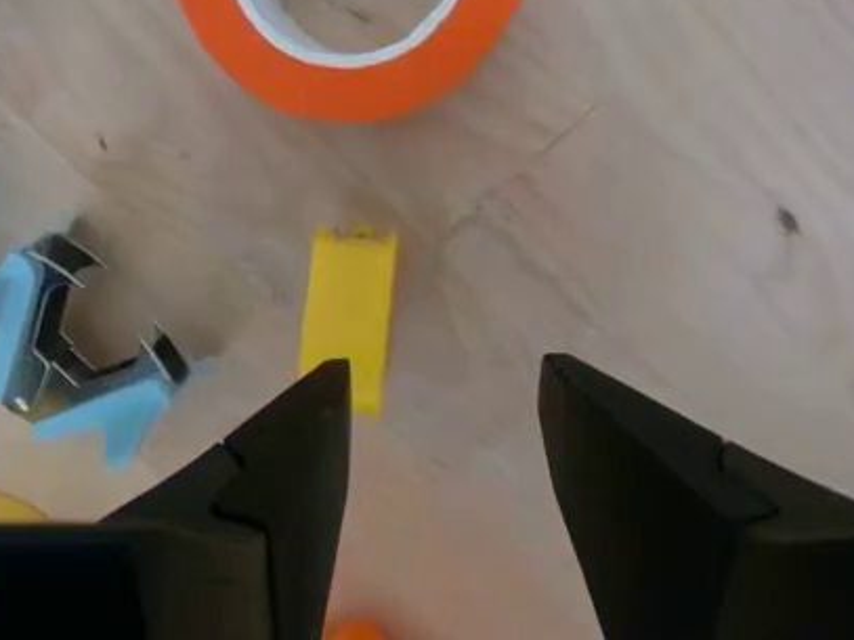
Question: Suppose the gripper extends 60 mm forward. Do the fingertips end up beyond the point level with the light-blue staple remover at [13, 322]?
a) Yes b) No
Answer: a

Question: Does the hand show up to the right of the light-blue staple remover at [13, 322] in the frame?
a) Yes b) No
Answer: a

